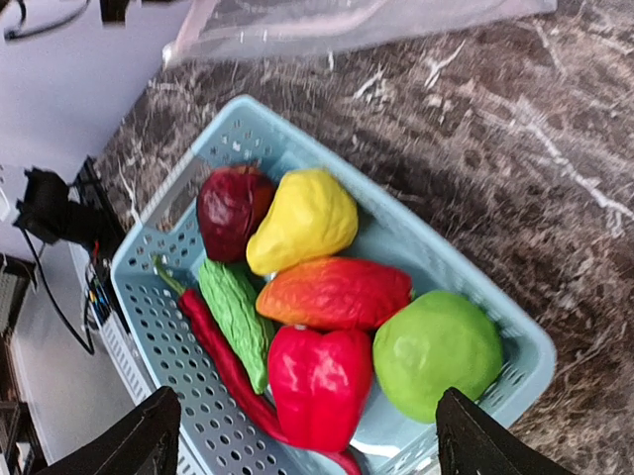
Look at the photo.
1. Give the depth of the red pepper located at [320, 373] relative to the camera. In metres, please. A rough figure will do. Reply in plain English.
The red pepper located at [320, 373] is at a depth of 0.19 m.
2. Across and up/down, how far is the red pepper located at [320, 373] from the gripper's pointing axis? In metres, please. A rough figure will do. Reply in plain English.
To line the gripper up with the red pepper located at [320, 373] in its own frame, it should move 0.01 m right and 0.07 m down.
